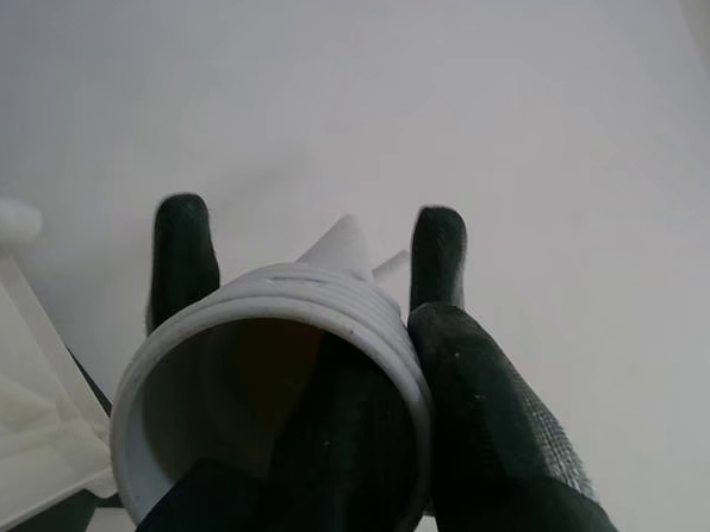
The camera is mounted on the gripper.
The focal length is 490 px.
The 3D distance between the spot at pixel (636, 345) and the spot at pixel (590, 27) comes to 0.540 m.
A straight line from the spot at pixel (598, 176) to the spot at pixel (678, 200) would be 0.159 m long.
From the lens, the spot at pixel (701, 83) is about 0.839 m away.
